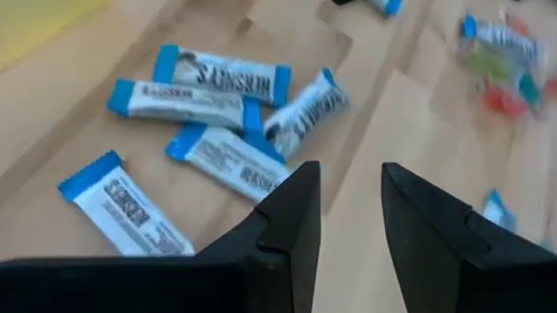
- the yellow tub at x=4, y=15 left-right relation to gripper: Left.
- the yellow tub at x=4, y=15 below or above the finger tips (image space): Above.
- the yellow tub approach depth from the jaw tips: 0.105 meters.
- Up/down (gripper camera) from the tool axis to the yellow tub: Up.
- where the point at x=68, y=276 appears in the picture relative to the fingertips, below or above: Below.
